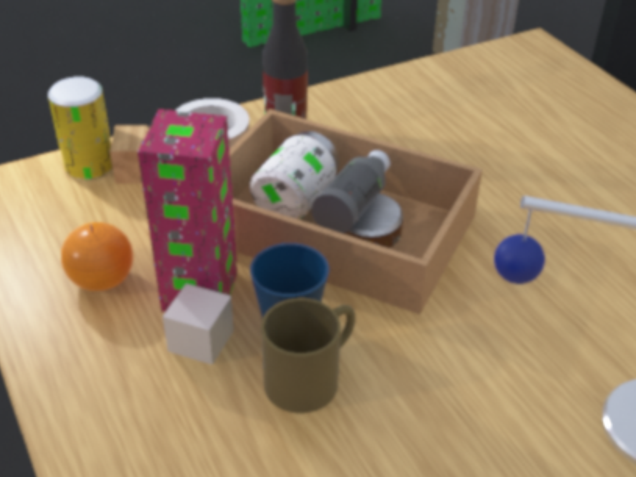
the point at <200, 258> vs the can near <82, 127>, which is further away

can near <82, 127>

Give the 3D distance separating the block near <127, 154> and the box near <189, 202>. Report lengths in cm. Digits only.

29.6

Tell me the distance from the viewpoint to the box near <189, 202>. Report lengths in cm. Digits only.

88.2

